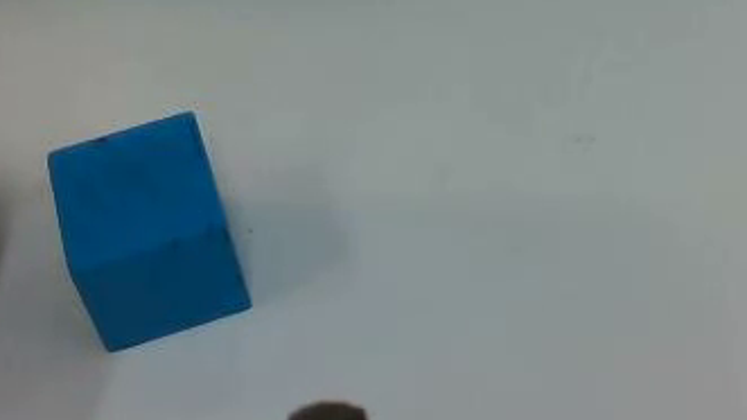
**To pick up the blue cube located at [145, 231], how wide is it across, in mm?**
Probably around 49 mm.

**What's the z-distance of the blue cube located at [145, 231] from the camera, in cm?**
It's about 41.7 cm away.

